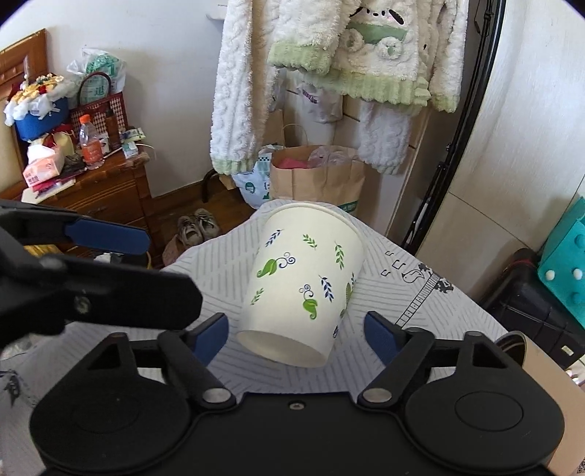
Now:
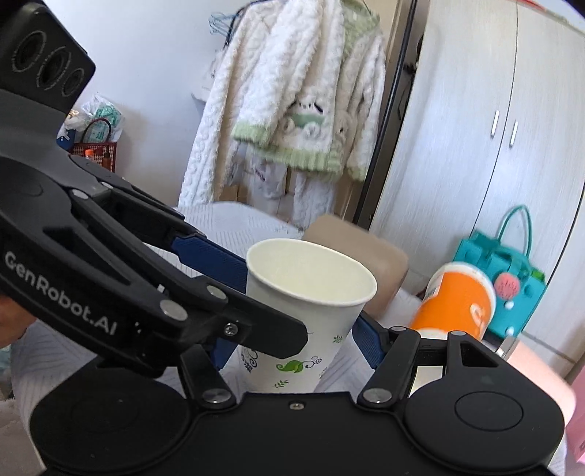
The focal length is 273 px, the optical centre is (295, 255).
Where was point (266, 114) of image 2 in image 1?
[322, 27]
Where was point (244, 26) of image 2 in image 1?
out of view
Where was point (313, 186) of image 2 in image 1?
[383, 113]
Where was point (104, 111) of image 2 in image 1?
[96, 64]
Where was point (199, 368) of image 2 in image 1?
on the gripper
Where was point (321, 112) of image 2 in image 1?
[401, 23]
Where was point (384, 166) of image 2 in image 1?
[473, 92]
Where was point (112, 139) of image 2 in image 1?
[116, 90]
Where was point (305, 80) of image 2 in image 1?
out of view
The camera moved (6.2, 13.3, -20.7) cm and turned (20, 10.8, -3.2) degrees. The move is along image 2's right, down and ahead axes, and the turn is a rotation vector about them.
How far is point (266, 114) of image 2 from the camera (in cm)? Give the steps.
Match in image 1: (322, 27)
Lens distortion: too large to triangulate
Depth: about 61.8 cm
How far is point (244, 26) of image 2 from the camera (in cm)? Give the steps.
Match in image 1: out of view, so can't triangulate
Depth: about 69.9 cm
